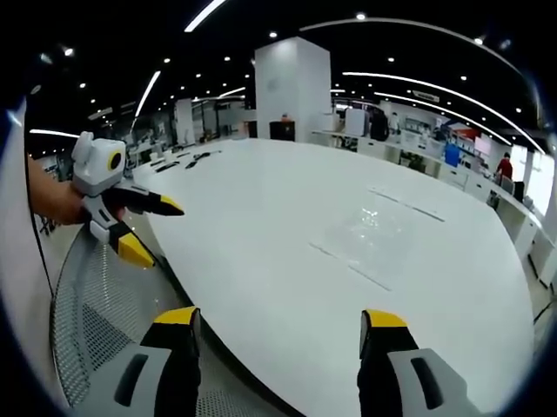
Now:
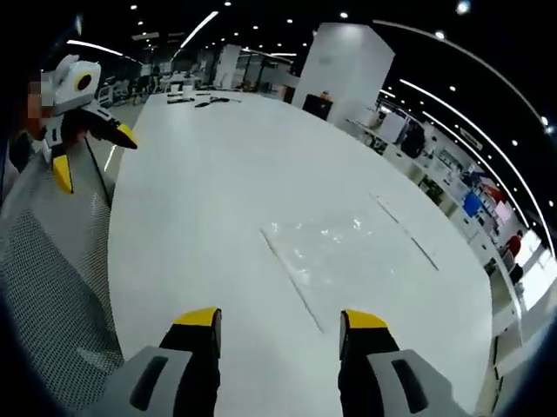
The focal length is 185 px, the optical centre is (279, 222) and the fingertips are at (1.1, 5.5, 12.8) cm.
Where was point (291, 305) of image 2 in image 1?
[360, 281]
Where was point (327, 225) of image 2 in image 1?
[351, 223]
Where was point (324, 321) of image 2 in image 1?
[387, 282]
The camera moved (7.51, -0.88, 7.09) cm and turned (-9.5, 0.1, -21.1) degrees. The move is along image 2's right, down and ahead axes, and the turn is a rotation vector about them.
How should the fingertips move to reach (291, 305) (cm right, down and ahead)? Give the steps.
Same point in image 1: (360, 281)
Lens distortion: too large to triangulate
Depth by eye ≈ 19.7 cm
Right of the camera ≈ 1.4 cm
Down from the camera ≈ 9.5 cm
From the fingertips = (right, down, depth) - fingertips = (1.4, 9.5, 19.7) - (1.1, 5.5, 12.8) = (0.3, 4.0, 6.9) cm
Between the fingers? no
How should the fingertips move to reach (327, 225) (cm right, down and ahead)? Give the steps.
Same point in image 1: (351, 223)
Lens distortion: too large to triangulate
Depth by eye ≈ 31.7 cm
Right of the camera ≈ 8.5 cm
Down from the camera ≈ 0.5 cm
From the fingertips = (right, down, depth) - fingertips = (8.5, 0.5, 31.7) - (1.1, 5.5, 12.8) = (7.4, -5.0, 18.9) cm
Between the fingers? no
